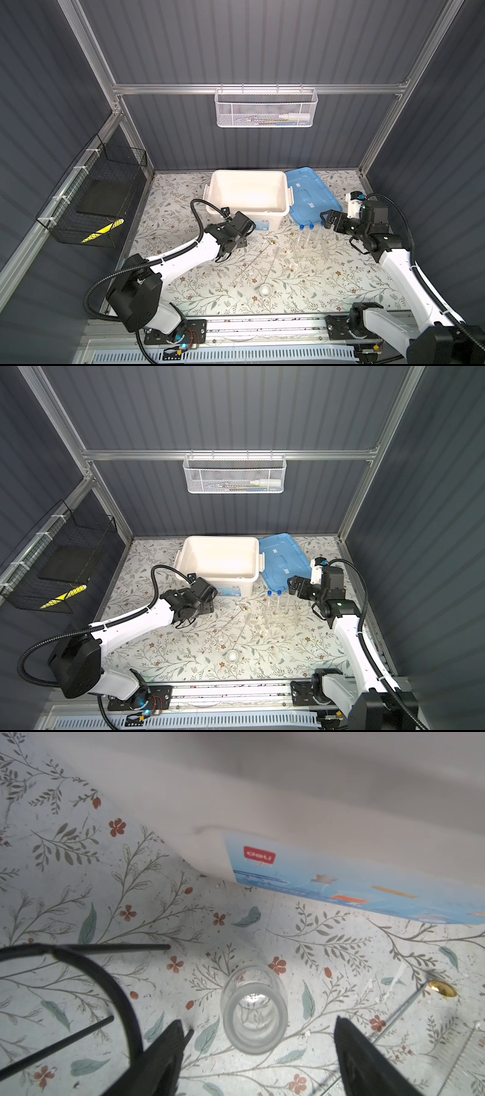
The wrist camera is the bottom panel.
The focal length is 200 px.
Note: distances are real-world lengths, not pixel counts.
what is distance between the spot at (71,912) and the spot at (451,992)
Answer:
34.6cm
what is distance of the spot at (192,1049) to the camera
Answer:
18.1cm
The spot at (46,922) is how far from the camera?
Answer:
19.8cm
The spot at (62,798) and the spot at (451,992): which of them is farther from the lens?
Answer:
The spot at (62,798)
What distance is the spot at (230,1075) from the camera at?
Answer:
17.8cm
Report the depth value at the spot at (299,1008).
Answer:
18.2cm
The spot at (46,922) and the spot at (192,1049): distance?
Answer:
16.7cm
